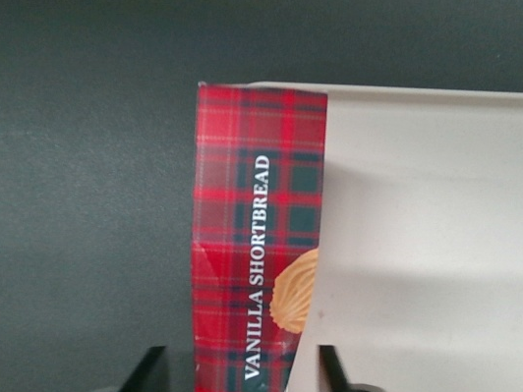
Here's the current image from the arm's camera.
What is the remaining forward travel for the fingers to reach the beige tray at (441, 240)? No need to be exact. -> Approximately 7 cm.
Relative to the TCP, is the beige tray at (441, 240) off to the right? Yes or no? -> yes
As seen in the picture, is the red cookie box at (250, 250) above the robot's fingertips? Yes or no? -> Yes.
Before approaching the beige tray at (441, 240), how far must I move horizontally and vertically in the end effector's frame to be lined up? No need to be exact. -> Right by 12 cm, up by 4 cm.
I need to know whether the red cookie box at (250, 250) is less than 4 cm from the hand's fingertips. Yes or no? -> no
